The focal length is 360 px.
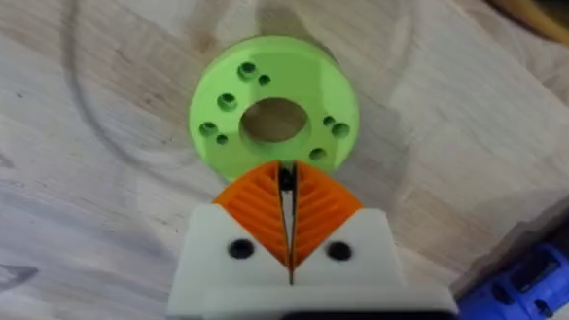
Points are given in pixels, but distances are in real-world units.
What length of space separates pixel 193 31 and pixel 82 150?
0.330 feet

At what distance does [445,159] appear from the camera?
0.747ft

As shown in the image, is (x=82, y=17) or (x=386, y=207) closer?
(x=82, y=17)

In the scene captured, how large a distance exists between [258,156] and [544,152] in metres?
0.183

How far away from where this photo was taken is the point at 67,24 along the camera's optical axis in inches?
6.68

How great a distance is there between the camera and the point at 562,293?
25.2 cm

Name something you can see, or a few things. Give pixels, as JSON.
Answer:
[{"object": "lime-green ring disc", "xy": [272, 110]}]

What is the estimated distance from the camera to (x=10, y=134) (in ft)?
0.660

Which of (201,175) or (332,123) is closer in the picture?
(332,123)

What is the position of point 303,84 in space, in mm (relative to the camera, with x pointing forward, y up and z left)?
(172, 37, -9)

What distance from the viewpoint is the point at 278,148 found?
0.199 m

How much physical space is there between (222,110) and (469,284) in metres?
0.262

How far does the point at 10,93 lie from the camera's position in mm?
187

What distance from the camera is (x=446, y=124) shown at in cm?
21.3

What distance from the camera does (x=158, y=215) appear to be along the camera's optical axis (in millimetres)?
242

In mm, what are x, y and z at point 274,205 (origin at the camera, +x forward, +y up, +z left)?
(170, -22, 5)

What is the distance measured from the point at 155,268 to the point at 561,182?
29.8 cm

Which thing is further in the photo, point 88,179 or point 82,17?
point 88,179
